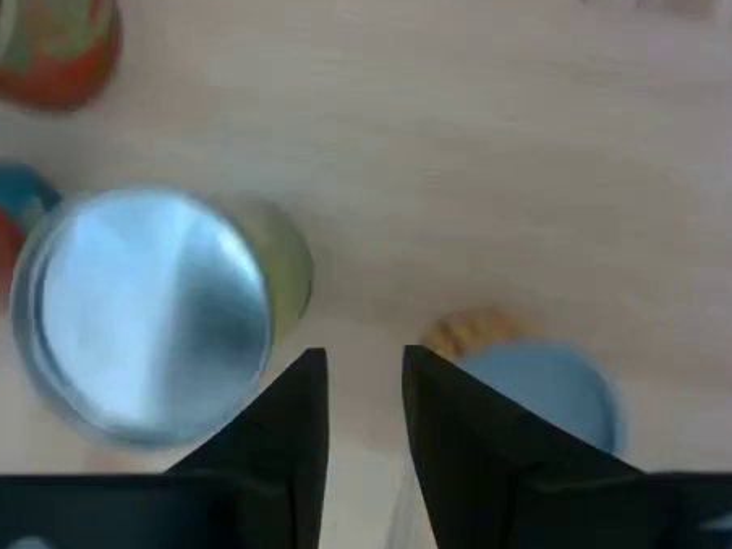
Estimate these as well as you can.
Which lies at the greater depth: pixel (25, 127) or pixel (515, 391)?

Pixel (25, 127), by depth.

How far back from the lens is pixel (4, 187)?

It's roughly 18.7 centimetres from the lens.

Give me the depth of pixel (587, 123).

The camera is 21.7 centimetres from pixel (587, 123).

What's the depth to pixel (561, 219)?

It's roughly 22.1 centimetres from the lens.

